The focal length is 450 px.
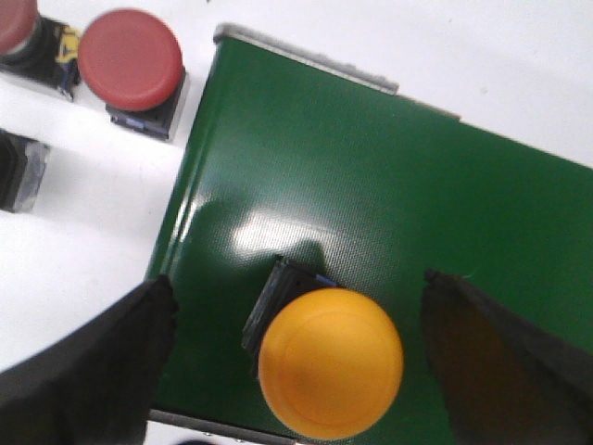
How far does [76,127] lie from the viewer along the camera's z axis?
0.793 feet

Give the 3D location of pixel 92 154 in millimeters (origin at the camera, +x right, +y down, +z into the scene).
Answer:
(-109, -25, 243)

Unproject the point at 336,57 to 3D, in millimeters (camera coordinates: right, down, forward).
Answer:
(23, -84, 264)

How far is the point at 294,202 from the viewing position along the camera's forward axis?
19.2 cm

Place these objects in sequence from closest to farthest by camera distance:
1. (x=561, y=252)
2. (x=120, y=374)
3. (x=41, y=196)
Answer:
(x=120, y=374), (x=561, y=252), (x=41, y=196)

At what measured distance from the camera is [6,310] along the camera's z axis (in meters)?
0.235

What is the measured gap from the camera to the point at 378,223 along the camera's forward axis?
198 mm

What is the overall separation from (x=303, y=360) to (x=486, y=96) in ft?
0.729

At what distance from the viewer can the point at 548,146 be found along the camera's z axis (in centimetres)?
28.7

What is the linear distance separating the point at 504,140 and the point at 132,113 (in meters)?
0.170

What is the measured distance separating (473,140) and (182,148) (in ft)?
0.486

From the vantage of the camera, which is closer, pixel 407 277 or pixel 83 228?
pixel 407 277

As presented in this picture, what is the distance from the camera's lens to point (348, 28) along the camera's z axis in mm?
266

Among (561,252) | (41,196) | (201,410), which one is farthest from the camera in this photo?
(41,196)

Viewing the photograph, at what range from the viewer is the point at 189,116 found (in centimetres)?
24.9

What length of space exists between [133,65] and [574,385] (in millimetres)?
169

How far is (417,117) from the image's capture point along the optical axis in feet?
0.658

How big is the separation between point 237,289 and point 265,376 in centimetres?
6.5

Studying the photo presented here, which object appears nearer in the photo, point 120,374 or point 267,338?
point 120,374

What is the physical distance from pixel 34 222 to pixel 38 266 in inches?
0.89

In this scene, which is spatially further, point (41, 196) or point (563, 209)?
point (41, 196)

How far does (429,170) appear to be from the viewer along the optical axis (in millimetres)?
202

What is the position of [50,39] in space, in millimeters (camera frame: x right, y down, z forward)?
(-110, -72, 204)
